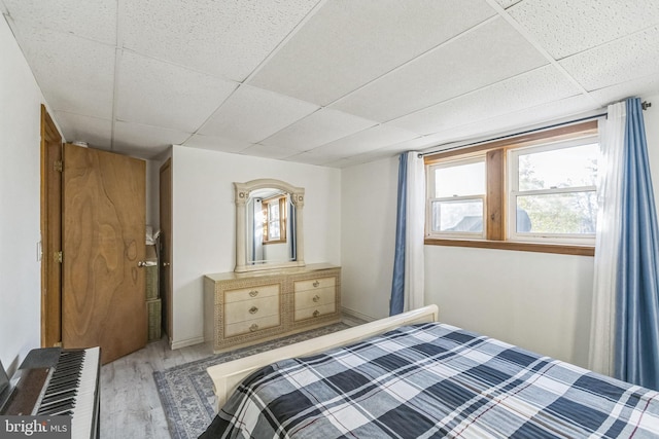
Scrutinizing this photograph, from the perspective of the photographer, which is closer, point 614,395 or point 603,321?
point 614,395

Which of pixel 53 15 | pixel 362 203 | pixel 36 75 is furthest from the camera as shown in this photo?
pixel 362 203

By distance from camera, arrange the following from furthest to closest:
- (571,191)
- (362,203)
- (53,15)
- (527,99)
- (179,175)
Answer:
(362,203), (179,175), (571,191), (527,99), (53,15)

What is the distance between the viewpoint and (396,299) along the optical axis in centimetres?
344

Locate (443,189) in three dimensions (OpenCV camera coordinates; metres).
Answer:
(1.30, -0.34, 3.38)

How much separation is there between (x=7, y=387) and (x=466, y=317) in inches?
127

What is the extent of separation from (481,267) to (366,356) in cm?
180

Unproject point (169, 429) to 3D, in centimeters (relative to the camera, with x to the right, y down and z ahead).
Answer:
(-104, 136, 192)

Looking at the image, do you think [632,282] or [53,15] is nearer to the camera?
[53,15]

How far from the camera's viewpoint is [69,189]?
2.63 metres

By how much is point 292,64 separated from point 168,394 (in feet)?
8.31

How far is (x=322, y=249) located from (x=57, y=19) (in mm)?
3567

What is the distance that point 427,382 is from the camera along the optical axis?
1.39 m

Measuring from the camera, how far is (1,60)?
1164 millimetres

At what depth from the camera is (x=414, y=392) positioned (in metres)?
1.32

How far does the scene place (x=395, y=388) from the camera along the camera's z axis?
53.2 inches

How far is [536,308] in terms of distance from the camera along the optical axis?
8.20 ft

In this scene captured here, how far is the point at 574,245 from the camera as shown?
234cm

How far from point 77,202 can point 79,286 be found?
763 millimetres

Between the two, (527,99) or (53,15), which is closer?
(53,15)

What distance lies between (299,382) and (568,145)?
2.76 metres

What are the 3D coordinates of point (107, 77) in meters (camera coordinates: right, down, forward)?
(-1.26, -0.81, 1.68)

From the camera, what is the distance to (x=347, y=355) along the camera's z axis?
1.68 meters
